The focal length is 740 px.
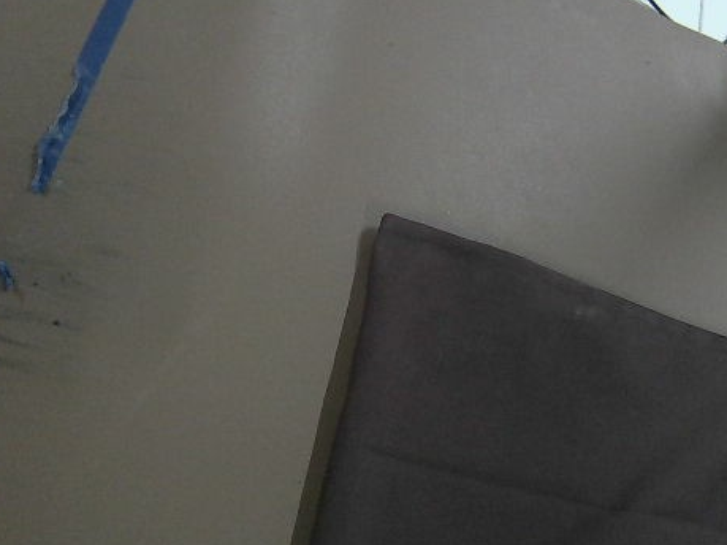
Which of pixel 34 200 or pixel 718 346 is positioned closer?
pixel 34 200

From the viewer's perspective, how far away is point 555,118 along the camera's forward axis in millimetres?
404

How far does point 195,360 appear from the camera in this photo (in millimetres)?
299

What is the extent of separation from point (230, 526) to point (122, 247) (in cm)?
11.8

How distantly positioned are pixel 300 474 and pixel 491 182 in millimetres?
175

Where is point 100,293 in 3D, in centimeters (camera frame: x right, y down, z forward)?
(-10.2, 0.8, 29.4)

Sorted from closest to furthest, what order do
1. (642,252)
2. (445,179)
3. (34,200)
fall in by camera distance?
1. (34,200)
2. (445,179)
3. (642,252)

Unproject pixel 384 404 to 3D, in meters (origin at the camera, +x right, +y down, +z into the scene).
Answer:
(0.009, 0.058, 0.320)

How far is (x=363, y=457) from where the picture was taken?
12.21 inches

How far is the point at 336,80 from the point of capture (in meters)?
0.361

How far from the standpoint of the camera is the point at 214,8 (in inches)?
13.70

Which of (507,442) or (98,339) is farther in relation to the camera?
(507,442)

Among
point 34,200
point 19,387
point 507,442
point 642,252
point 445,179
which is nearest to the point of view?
point 19,387

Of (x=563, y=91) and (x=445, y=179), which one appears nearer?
(x=445, y=179)

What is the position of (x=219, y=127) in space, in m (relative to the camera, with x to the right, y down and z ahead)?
(-0.063, -0.064, 0.332)

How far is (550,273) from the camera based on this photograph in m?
0.371

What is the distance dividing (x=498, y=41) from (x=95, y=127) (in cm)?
21.7

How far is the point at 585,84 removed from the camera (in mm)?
419

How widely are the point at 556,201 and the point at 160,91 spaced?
8.04 inches

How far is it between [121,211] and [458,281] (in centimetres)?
15.3

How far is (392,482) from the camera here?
31.0 centimetres

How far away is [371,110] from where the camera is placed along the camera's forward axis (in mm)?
363

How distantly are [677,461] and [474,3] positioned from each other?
0.879ft
